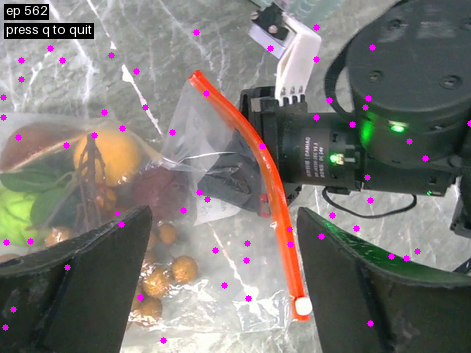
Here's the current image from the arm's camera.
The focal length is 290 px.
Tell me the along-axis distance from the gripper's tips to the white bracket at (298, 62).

116 mm

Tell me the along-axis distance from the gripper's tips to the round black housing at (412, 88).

20 mm

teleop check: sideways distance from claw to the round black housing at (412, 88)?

69 mm to the right

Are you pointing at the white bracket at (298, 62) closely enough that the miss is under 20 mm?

no

